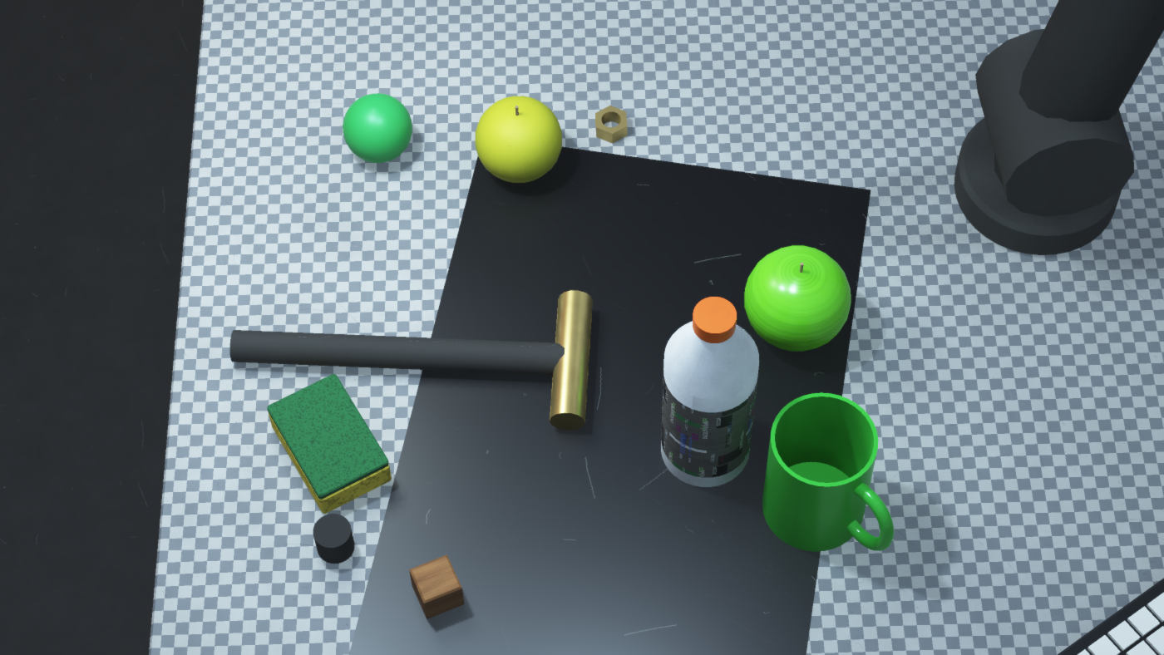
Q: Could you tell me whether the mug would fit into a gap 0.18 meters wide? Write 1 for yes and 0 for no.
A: 1
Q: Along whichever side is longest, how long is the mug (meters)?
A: around 0.12 meters
